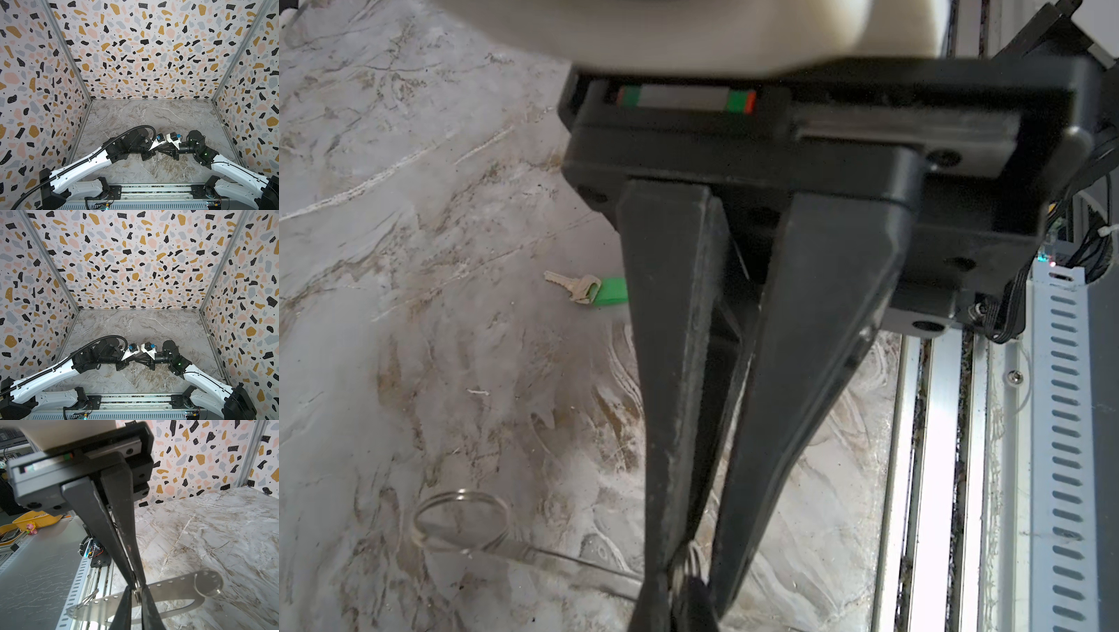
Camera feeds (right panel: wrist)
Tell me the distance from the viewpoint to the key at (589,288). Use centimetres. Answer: About 39.3 cm.
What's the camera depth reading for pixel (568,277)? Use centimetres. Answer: 39.8 cm from the camera.
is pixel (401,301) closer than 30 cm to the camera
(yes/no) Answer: no
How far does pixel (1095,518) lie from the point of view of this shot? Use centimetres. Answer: Depth: 32.2 cm.
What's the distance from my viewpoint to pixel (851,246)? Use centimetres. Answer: Approximately 8.8 cm.
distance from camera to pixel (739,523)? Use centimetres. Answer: Pixel (739,523) sits about 9.5 cm away.
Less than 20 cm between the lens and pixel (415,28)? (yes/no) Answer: no
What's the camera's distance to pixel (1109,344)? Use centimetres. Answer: Estimated at 37.3 cm.
